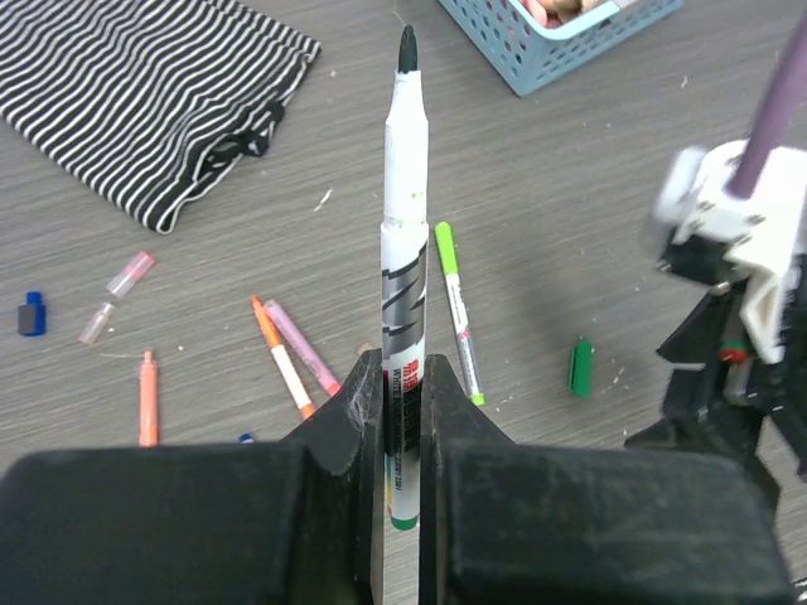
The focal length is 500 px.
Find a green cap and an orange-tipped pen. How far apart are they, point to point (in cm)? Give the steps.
Green cap: at (444, 236), depth ≈ 38.3 cm
Orange-tipped pen: at (149, 421), depth ≈ 34.5 cm
Gap in the image plane ≈ 25.0 cm
Depth gap = 38.3 - 34.5 = 3.8 cm
Straight-line distance = √(gap in the image plane² + depth gap²) = √(25.0² + 3.8²) = 25.3 cm
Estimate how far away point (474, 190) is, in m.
0.408
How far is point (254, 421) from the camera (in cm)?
35.5
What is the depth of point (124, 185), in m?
0.382
